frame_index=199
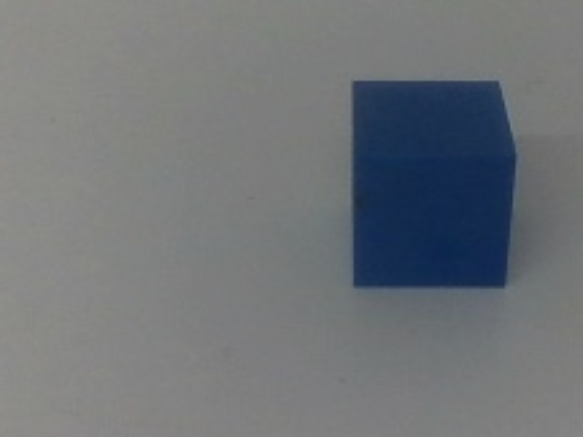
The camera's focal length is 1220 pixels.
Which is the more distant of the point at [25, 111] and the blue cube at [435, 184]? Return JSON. {"estimate": "point at [25, 111]"}
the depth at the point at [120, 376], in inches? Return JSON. {"estimate_in": 14}
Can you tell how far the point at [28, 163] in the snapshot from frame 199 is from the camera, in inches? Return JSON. {"estimate_in": 19}
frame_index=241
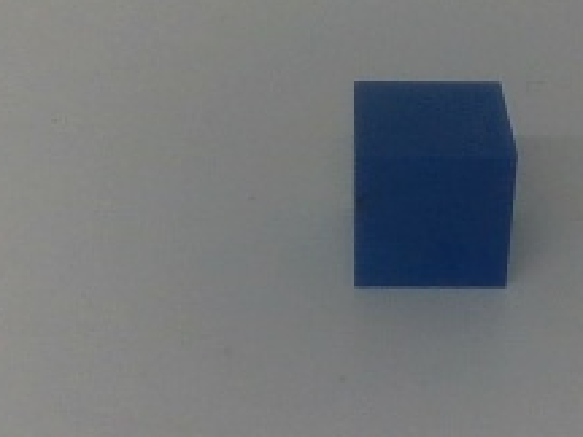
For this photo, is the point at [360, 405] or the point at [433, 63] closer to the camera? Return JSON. {"estimate": "point at [360, 405]"}
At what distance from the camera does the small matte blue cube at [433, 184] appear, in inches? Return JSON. {"estimate_in": 15}
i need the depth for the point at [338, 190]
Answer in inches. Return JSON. {"estimate_in": 18}
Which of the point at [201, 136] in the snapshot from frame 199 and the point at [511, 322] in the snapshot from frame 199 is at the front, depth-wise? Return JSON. {"estimate": "point at [511, 322] in the snapshot from frame 199"}
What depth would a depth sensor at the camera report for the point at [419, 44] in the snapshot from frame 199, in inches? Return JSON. {"estimate_in": 22}
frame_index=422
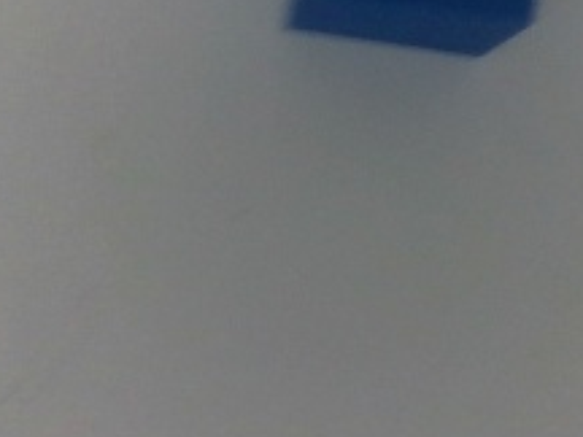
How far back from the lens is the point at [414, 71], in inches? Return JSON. {"estimate_in": 12}
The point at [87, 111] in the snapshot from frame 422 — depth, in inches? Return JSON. {"estimate_in": 11}
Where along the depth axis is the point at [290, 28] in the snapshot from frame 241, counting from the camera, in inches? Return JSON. {"estimate_in": 23}
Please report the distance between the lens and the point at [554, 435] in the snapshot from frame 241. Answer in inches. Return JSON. {"estimate_in": 13}
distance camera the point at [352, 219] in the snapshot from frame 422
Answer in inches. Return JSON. {"estimate_in": 11}
